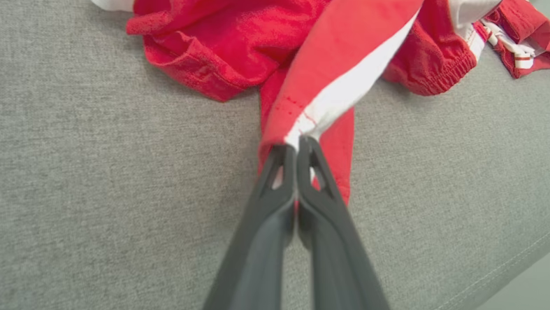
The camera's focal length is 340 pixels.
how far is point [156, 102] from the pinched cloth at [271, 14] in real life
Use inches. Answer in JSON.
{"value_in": 3.1}
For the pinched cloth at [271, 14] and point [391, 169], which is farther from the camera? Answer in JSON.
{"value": "point [391, 169]"}
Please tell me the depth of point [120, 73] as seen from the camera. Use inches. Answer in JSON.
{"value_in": 6.5}
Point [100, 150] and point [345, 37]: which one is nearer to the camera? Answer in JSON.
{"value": "point [345, 37]"}
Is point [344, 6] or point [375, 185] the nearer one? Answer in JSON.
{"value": "point [344, 6]"}
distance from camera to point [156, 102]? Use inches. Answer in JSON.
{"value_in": 6.6}
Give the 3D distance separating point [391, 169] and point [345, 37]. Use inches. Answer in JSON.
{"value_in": 4.8}
